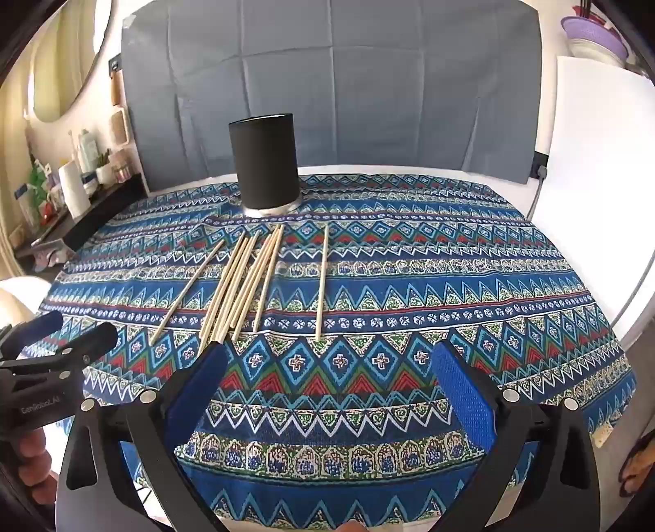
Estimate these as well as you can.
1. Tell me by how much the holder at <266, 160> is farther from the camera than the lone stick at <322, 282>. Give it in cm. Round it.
8
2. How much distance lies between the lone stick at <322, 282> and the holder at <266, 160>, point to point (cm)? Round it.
21
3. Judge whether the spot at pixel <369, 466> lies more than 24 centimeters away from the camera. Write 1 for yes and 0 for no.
0
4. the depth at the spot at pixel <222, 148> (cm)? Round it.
54
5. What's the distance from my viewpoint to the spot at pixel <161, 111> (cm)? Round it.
45
